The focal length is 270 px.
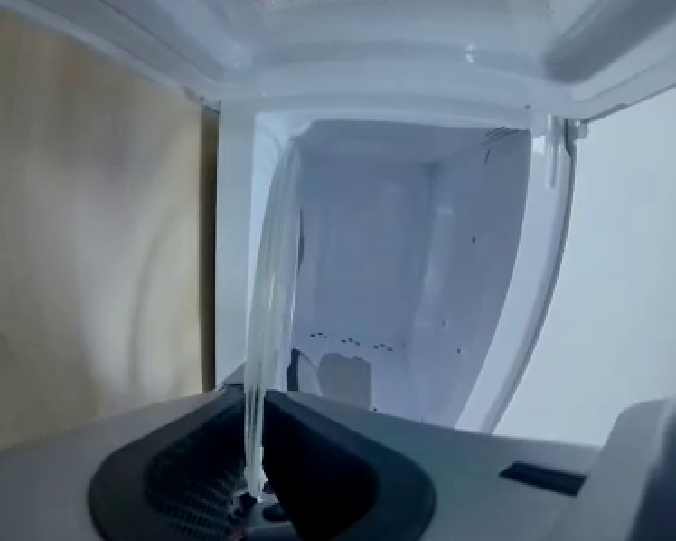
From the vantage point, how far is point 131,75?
93 millimetres

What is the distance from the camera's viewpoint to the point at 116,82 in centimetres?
8.7

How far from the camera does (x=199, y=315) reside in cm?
21.1

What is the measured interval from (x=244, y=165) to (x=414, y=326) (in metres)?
0.362

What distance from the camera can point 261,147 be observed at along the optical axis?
7.07 inches

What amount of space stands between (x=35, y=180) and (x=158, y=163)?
80mm

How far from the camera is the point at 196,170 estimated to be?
0.173 m

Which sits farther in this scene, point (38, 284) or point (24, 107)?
point (38, 284)

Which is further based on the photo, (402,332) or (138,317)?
(402,332)

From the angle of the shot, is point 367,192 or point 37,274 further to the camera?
point 367,192

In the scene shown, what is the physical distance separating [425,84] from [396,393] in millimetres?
332

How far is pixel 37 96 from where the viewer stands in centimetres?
5.1

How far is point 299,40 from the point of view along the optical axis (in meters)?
0.104

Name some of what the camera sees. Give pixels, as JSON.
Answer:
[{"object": "clear glass turntable plate", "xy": [270, 283]}]

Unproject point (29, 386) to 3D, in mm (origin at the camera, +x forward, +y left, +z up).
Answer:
(67, 132, -57)

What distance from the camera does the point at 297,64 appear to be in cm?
11.8

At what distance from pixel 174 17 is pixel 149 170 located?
0.295 feet

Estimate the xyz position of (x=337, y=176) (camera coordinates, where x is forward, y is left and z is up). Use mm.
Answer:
(416, -3, 145)
